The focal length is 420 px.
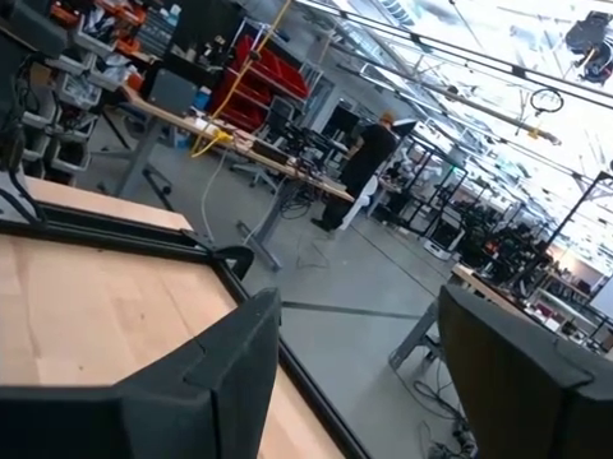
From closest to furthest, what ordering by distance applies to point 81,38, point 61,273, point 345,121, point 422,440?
point 61,273
point 81,38
point 422,440
point 345,121

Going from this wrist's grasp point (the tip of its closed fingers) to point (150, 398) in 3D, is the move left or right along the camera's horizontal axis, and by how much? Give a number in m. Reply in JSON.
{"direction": "left", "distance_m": 0.029}

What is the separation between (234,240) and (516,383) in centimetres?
303.2

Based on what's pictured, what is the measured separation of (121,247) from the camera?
619mm

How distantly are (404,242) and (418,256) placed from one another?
0.260m

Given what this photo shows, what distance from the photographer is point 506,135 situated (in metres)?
4.815

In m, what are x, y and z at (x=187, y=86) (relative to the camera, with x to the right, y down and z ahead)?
(-0.614, -0.740, 2.127)

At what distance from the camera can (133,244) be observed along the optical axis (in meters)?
0.629

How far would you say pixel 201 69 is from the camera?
7.051 ft

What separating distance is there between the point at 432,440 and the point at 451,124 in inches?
158.61

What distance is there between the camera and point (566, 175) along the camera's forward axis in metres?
4.445

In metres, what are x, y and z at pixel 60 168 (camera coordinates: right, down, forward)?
(-1.184, -0.292, 1.993)

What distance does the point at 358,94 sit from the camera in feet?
17.293

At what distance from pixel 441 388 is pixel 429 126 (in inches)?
138.25

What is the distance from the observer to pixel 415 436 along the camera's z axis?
217.1 centimetres

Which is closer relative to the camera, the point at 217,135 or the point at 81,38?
the point at 81,38

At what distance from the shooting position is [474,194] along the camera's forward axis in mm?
5032

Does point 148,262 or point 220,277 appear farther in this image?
point 220,277

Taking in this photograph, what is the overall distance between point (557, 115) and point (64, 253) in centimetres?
506.2

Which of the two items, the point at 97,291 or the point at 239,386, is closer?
the point at 239,386

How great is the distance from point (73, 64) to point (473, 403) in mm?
2092

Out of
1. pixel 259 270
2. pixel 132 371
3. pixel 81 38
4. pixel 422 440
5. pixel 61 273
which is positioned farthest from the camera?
pixel 259 270

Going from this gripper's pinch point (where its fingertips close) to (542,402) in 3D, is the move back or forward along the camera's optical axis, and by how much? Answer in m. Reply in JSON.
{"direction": "back", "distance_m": 0.047}

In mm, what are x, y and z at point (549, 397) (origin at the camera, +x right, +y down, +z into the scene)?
(37, 25, 60)

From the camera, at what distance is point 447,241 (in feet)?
16.447

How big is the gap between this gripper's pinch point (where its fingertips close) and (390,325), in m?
3.372

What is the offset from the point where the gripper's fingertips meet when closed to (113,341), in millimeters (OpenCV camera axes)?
(-227, 105, 348)
